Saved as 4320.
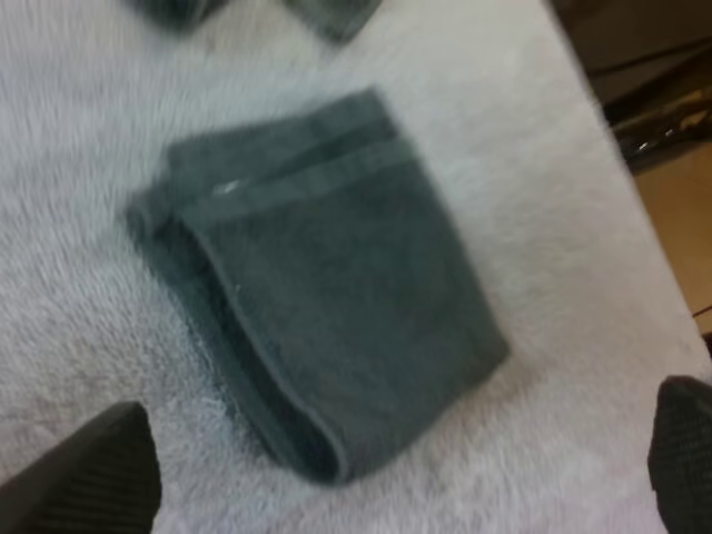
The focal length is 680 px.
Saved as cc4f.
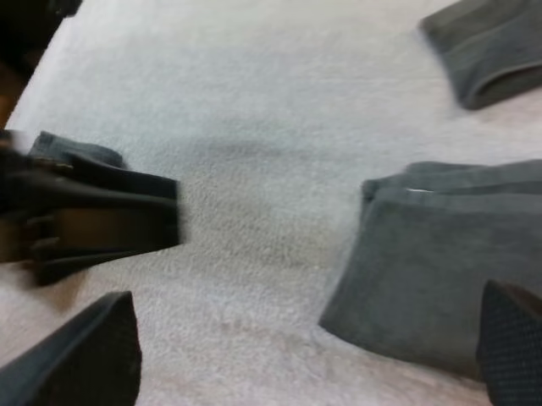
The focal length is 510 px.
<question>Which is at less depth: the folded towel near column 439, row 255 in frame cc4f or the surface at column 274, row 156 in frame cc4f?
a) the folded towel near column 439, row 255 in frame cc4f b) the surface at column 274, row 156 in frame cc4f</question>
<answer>a</answer>
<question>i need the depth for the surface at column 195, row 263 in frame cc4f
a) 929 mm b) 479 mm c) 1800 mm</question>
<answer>b</answer>
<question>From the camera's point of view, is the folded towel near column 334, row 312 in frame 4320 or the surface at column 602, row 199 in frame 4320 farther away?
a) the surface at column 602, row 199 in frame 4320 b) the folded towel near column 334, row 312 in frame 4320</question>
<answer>a</answer>
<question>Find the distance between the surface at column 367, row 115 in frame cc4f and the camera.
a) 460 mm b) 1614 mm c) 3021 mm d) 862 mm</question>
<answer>a</answer>
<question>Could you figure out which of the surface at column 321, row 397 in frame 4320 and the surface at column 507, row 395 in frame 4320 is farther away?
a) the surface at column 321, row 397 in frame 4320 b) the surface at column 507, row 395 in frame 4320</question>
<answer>b</answer>
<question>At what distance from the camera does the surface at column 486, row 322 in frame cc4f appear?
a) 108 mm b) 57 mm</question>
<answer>a</answer>
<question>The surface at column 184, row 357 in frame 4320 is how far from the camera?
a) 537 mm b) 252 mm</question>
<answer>b</answer>
